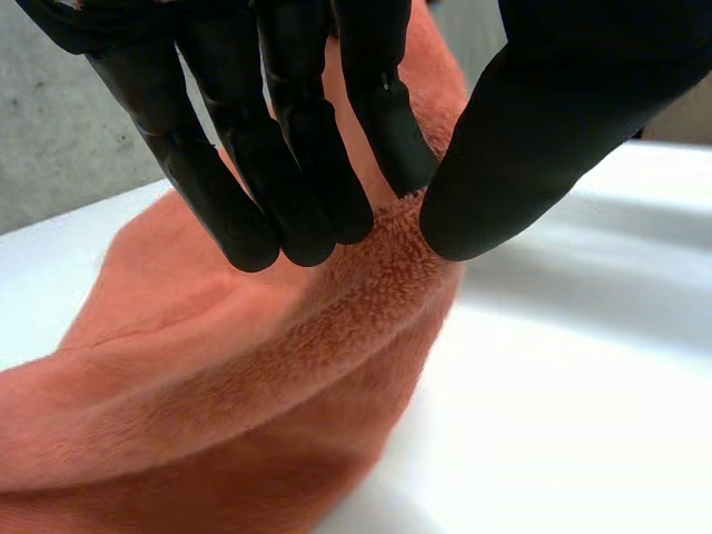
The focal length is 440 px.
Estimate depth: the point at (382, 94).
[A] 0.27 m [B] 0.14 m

B

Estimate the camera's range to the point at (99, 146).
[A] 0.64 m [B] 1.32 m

A

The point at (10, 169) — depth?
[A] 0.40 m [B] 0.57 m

B

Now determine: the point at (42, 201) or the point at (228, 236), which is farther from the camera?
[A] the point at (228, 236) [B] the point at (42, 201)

B

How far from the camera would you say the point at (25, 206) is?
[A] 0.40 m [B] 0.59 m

B

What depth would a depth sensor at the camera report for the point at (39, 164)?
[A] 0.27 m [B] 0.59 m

B

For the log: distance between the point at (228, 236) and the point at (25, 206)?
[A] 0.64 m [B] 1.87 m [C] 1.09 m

A

